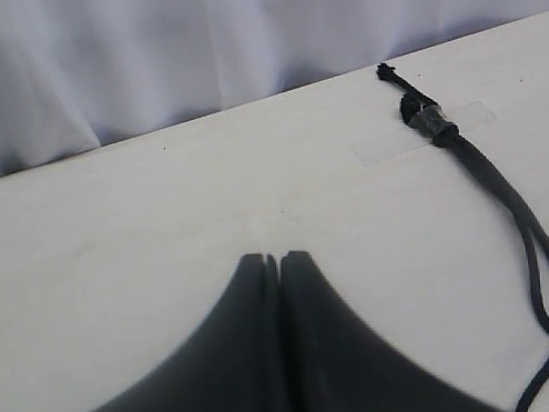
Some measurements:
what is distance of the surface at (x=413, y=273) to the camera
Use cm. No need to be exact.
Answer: about 43 centimeters
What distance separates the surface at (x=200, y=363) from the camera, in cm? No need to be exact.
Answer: about 7 centimeters
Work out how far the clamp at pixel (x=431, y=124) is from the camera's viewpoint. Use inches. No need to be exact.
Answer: about 20 inches
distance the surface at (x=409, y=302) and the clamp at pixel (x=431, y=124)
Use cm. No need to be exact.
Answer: about 18 centimeters
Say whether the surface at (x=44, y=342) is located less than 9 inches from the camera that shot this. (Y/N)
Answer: N
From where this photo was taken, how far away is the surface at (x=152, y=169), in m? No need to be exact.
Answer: about 0.53 meters
